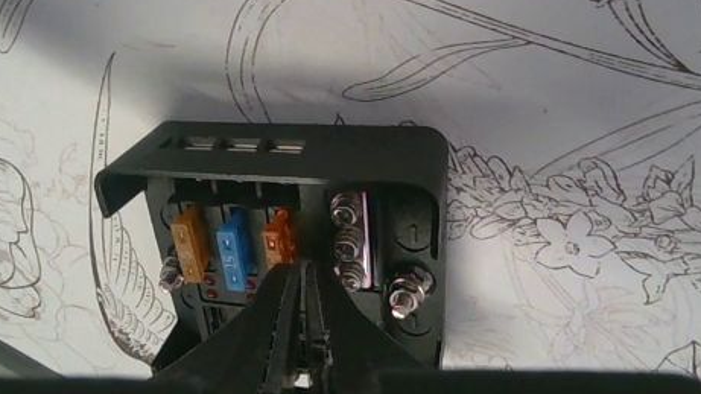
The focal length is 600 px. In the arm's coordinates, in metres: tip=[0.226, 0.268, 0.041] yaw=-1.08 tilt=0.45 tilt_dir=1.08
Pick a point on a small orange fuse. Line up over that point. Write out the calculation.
Small orange fuse: at (277, 236)
Spot straight below the gripper: (299, 251)
Error right in the image ≈ -0.005 m
Error up in the image ≈ 0.008 m
Image right, in the arm's axes = (cos(yaw), sin(yaw)) = (cos(-1.08), sin(-1.08)) = (0.471, -0.882)
Image up, in the arm's axes = (-sin(yaw), cos(yaw)) = (0.882, 0.471)
Move = error right * image right + error up * image up = -0.005 * (0.471, -0.882) + 0.008 * (0.882, 0.471) = (0.005, 0.008) m
Target = tip + move = (0.226, 0.268) + (0.005, 0.008) = (0.231, 0.276) m
Distance to move = sqrt(0.005^2 + 0.008^2) = 0.009 m
Lined up before moving (within 0.02 m)? 0.009 < 0.02, so yes
